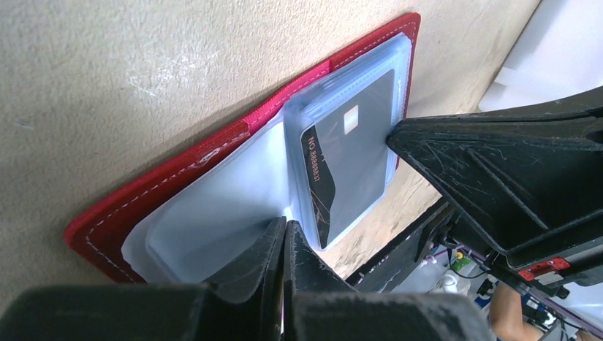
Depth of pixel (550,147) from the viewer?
12.5 cm
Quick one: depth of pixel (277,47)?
10.2 cm
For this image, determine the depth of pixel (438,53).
18.5 cm
